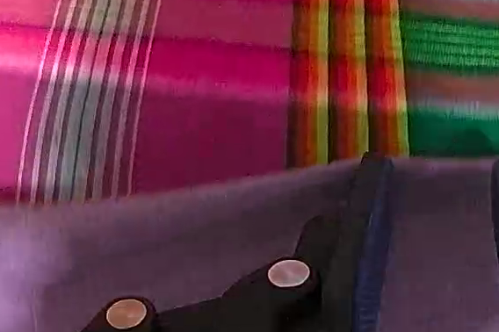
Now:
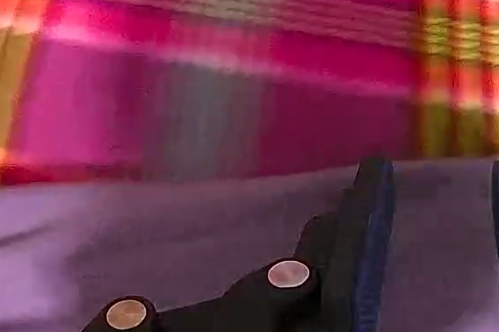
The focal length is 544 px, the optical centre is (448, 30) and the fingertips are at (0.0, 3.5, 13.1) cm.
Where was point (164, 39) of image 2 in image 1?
[59, 55]
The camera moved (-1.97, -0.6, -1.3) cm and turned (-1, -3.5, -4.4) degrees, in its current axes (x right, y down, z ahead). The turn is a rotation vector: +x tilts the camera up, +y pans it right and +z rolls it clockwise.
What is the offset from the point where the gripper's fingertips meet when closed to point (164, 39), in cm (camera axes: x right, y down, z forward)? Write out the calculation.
Same point in image 1: (59, 55)
Lens distortion: too large to triangulate
Depth ≈ 14.2 cm
Right of the camera ≈ -8.2 cm
Down from the camera ≈ 0.2 cm
Offset = (right, down, depth) - fingertips = (-8.2, 0.2, 14.2) - (0.0, 3.5, 13.1) = (-8.2, -3.3, 1.1) cm
Is that point where the fingertips would close? no
